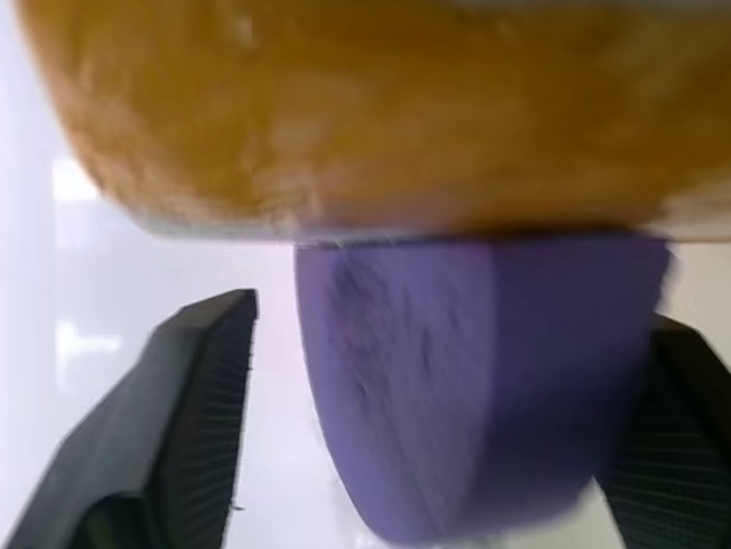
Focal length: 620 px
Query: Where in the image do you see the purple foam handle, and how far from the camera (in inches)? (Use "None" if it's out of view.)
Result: (478, 378), 2.7 in
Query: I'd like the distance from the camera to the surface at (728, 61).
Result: Depth: 2.5 in.
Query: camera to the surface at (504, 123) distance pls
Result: Close to 2.5 in.
